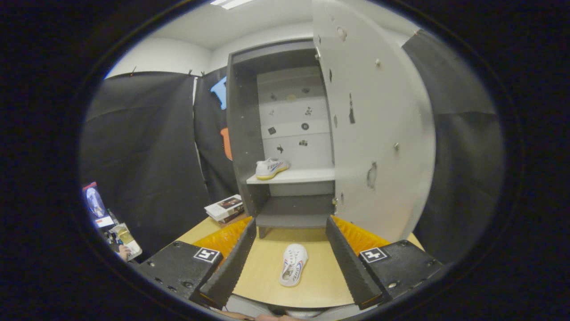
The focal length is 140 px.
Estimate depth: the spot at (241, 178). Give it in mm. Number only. 522
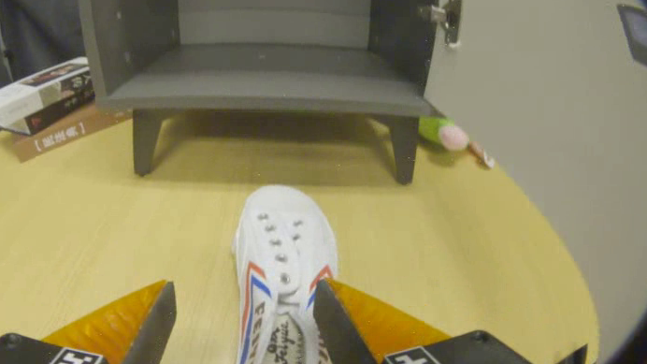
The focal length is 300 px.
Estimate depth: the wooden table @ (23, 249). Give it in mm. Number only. 197
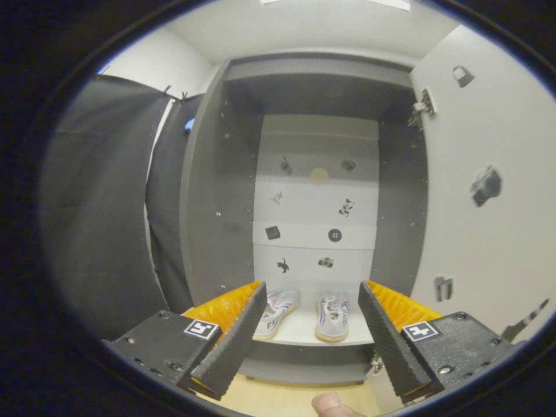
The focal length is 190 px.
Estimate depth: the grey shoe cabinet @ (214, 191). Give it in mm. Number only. 320
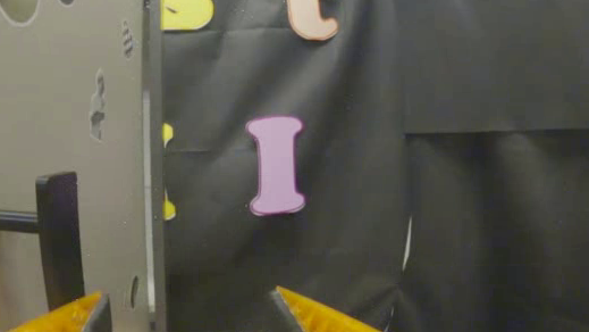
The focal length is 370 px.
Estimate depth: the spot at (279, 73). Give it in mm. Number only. 972
